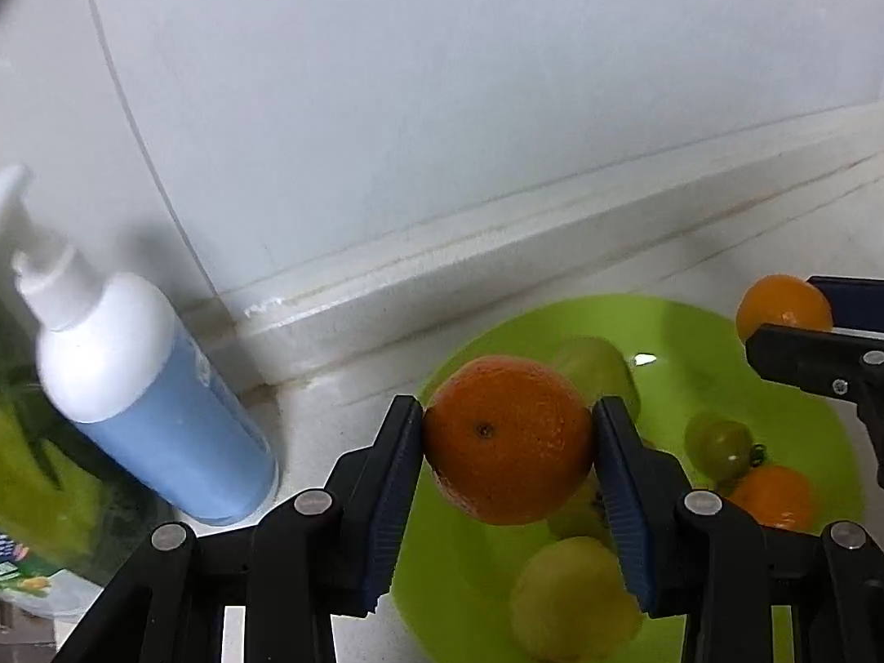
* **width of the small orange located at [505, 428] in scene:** 0.04 meters.
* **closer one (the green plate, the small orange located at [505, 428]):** The small orange.
